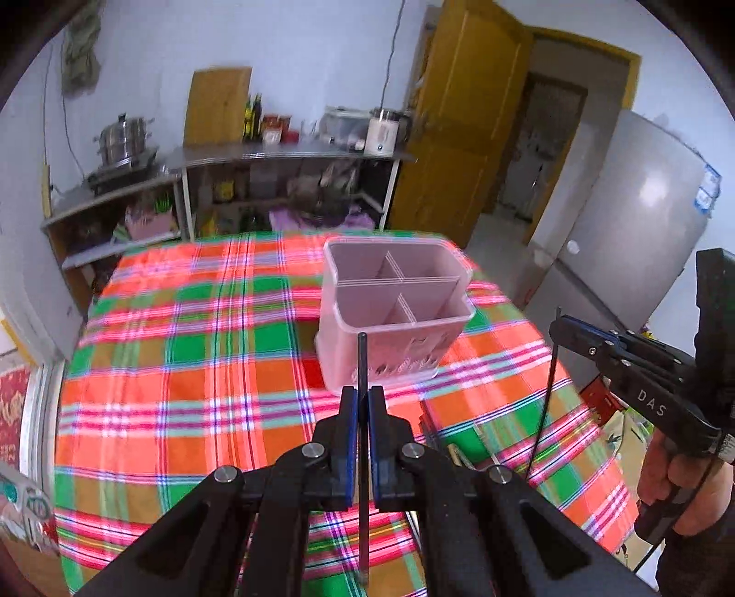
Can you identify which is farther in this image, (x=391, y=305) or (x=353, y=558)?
(x=391, y=305)

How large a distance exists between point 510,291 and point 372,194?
3.971 feet

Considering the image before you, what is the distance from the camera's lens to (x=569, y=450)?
0.957 feet

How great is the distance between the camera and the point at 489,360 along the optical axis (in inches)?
15.18

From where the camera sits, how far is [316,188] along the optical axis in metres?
1.473

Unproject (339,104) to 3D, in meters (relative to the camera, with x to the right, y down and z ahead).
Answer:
(-0.143, -1.255, 1.278)

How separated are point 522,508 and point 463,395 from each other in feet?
0.989

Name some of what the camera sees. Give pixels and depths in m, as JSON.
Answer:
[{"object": "thin black stick", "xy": [362, 367], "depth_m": 0.135}]

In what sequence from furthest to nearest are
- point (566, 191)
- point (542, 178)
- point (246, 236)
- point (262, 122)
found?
point (542, 178) > point (566, 191) > point (262, 122) > point (246, 236)

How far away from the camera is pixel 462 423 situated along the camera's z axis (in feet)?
1.017

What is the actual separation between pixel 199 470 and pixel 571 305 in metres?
1.273

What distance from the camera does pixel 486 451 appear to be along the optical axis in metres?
0.286

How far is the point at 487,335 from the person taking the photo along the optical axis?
41.9 centimetres

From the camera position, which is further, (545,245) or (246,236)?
(545,245)

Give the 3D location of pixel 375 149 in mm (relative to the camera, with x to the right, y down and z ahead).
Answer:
(53, -822, 1178)

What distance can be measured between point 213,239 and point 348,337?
16.86 inches

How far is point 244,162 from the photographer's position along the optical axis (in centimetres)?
120.9

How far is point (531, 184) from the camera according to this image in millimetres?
3158
